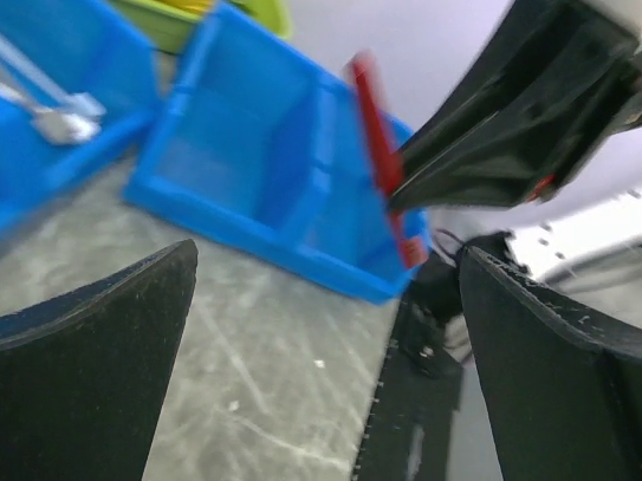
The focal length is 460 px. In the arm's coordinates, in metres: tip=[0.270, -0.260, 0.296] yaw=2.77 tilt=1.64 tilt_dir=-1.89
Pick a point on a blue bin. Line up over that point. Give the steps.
Blue bin: at (253, 161)
Spot straight below the gripper: (83, 455)
Error right in the image ≈ 0.064 m
Error up in the image ≈ 0.338 m
Image right, in the arm's axes = (cos(yaw), sin(yaw)) = (cos(2.77), sin(2.77)) = (-0.932, 0.363)
Image up, in the arm's axes = (-sin(yaw), cos(yaw)) = (-0.363, -0.932)
Move = error right × image right + error up × image up = 0.064 × (-0.932, 0.363) + 0.338 × (-0.363, -0.932) = (-0.182, -0.292) m
Goal = tip + move = (0.270, -0.260) + (-0.182, -0.292) = (0.088, -0.552) m
Length of the move = √((-0.182)² + (-0.292)²) = 0.344 m
Lined up before the move (within 0.02 m)? 0.344 ≥ 0.02, so no
